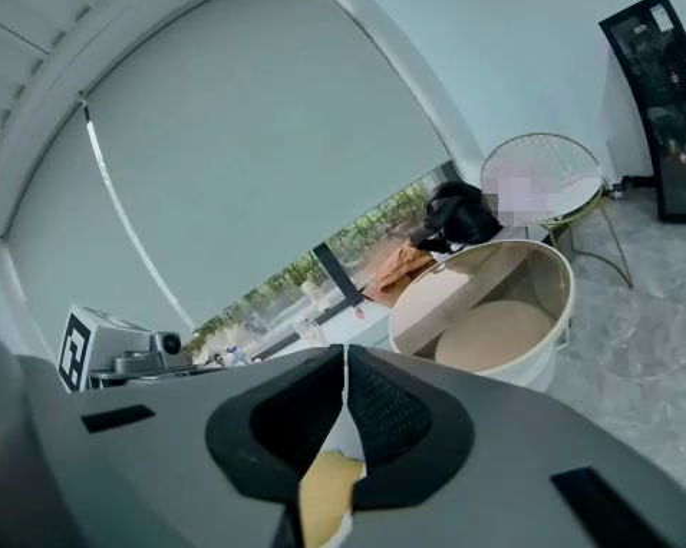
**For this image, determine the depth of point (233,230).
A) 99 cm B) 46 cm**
A

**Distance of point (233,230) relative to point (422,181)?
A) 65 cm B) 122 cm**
B

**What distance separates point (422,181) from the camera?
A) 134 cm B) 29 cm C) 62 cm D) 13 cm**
A

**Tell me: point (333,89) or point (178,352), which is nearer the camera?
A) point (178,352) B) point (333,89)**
A

